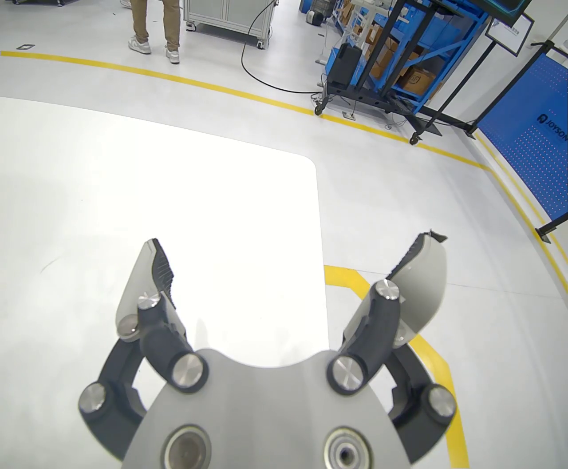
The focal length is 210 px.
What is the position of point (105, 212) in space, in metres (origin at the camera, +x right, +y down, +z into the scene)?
(-0.228, -0.022, 0.288)

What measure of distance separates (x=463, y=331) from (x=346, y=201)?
0.918 m

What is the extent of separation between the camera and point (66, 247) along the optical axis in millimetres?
255

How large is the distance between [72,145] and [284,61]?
107.05 inches

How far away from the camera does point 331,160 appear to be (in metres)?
1.501

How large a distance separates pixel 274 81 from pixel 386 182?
142.6 cm

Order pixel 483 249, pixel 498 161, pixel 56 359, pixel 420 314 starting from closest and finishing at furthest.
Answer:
pixel 420 314 < pixel 56 359 < pixel 483 249 < pixel 498 161

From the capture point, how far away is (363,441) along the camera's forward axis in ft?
0.153

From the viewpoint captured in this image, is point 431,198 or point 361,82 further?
point 361,82

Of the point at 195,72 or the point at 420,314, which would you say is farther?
the point at 195,72

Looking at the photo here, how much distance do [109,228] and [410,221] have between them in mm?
1539

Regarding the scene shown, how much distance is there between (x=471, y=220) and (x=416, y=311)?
2044 millimetres

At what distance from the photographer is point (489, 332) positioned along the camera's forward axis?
103.9 centimetres

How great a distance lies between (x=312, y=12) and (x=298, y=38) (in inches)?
63.98

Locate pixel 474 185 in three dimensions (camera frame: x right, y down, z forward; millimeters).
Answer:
(1859, -398, 1810)

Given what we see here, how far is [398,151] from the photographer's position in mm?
1792

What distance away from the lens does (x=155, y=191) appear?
1.059ft

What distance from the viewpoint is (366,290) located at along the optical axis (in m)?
1.020

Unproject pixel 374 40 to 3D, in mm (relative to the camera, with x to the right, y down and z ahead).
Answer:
(1072, -1959, 2055)

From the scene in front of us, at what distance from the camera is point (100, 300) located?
236 millimetres

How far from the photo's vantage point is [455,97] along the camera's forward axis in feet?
7.483

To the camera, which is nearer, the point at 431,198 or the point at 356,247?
the point at 356,247

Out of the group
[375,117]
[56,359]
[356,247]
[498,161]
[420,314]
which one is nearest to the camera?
[420,314]
